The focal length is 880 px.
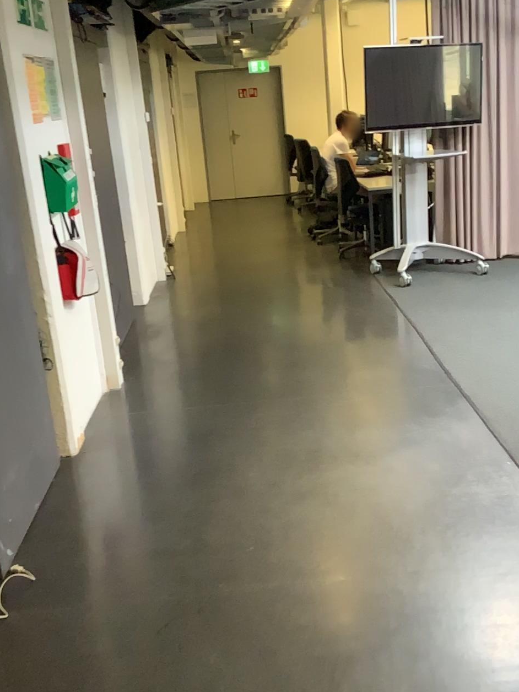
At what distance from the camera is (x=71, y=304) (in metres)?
4.46

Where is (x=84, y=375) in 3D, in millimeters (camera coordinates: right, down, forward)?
(-912, 154, 4622)

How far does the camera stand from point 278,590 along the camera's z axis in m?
2.88

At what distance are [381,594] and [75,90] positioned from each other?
3.25 meters

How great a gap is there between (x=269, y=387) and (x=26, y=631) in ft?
7.77

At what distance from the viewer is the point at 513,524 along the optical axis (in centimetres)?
317

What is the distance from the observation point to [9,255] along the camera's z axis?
357 cm

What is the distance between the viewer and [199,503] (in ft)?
11.7

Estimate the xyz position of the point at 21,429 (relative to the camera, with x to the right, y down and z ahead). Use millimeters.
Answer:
(-920, 324, 3453)

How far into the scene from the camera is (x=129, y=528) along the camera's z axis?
3.42 m

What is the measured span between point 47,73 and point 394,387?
2381 mm

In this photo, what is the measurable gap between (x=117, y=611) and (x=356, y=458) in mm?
1411

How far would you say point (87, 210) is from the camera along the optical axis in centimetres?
484

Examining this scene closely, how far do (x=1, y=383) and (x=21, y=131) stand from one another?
117 centimetres

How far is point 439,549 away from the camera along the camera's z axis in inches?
120

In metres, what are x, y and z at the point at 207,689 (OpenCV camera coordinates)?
(-0.14, 0.95, 2.42)

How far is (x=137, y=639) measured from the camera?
2683mm
